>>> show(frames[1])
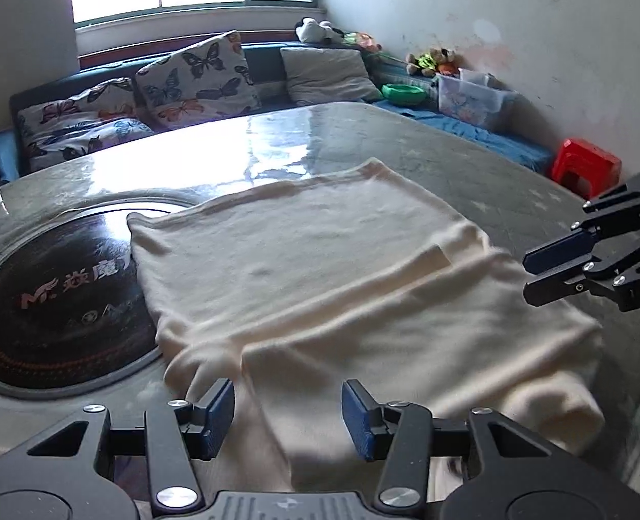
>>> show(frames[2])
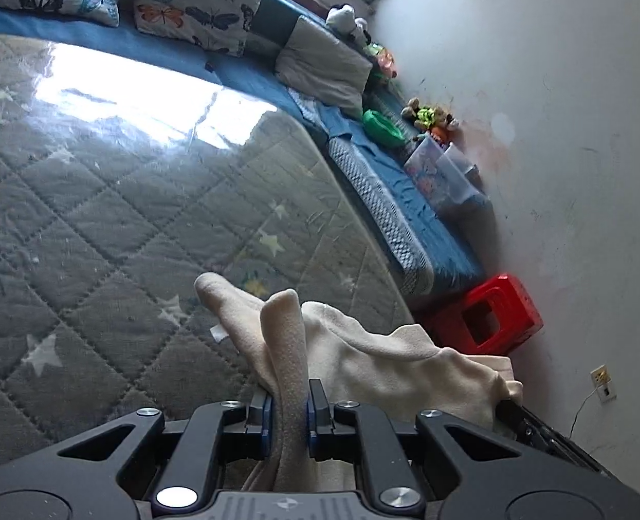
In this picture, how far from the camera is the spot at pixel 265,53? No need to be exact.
75 inches.
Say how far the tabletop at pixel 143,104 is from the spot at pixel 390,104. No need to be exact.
88 inches.
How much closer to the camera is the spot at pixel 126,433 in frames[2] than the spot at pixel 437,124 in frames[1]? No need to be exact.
72 inches.
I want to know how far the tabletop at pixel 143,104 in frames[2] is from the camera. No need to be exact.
14 inches.
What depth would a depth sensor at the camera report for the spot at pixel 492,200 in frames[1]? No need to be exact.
16 inches.
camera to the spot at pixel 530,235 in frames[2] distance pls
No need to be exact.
72 inches.
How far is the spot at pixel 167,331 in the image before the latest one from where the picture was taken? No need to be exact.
8 inches.
